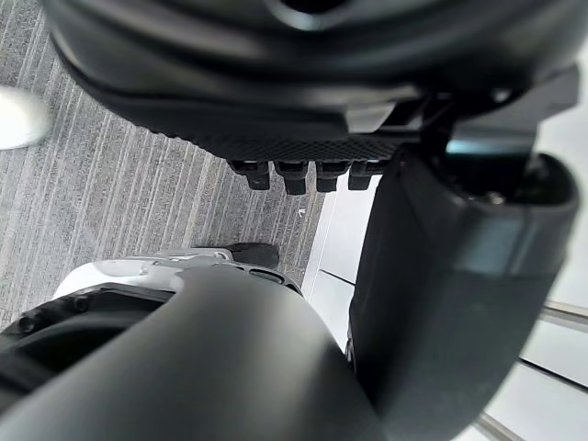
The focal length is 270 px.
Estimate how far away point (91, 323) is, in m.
0.097
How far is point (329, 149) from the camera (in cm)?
7.6
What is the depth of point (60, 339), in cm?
8.9
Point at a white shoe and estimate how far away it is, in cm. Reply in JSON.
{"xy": [23, 114], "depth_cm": 50.8}
